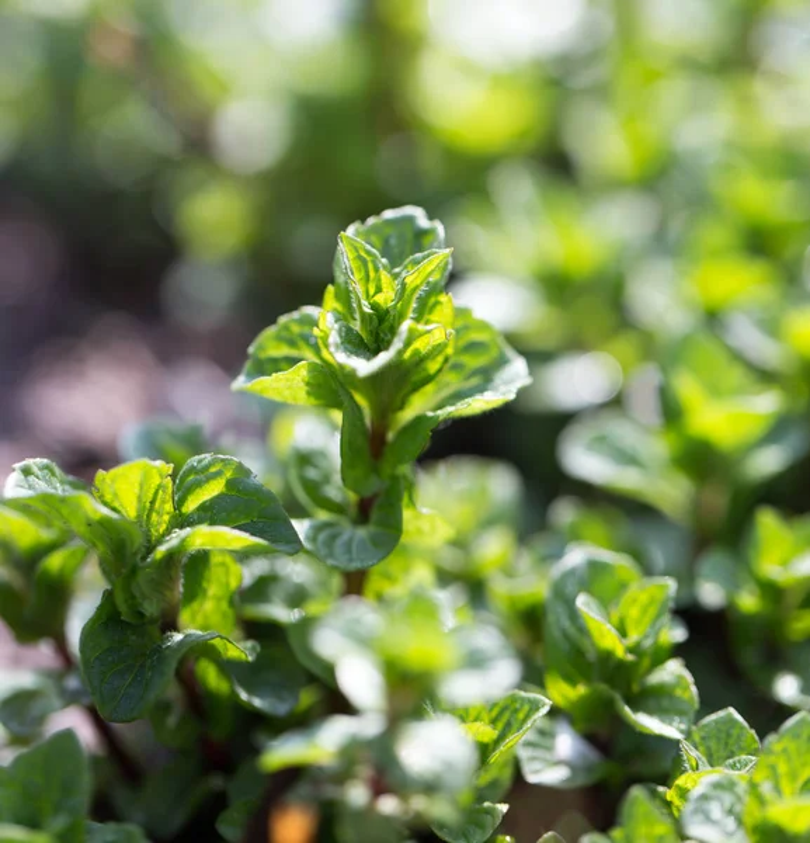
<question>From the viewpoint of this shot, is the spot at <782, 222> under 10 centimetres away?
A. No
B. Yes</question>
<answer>A</answer>
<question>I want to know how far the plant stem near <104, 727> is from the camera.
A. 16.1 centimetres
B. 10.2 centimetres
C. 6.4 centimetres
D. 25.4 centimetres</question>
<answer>D</answer>
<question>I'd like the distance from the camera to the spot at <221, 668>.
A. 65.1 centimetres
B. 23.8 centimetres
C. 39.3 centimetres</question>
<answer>B</answer>
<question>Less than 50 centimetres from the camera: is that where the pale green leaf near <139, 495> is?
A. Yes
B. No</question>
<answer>A</answer>
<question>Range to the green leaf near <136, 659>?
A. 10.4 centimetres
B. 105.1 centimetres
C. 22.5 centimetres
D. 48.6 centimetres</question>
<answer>C</answer>
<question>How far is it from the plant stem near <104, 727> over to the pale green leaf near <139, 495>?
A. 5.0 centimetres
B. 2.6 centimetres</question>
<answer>A</answer>
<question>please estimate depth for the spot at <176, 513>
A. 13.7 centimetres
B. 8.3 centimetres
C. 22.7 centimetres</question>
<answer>C</answer>
